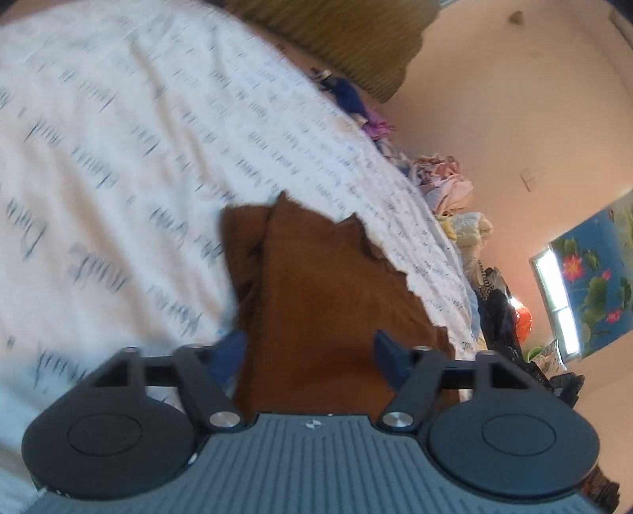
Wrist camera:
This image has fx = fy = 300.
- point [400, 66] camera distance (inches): 63.4
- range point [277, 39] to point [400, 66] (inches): 45.4
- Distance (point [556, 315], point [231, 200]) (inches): 110.2
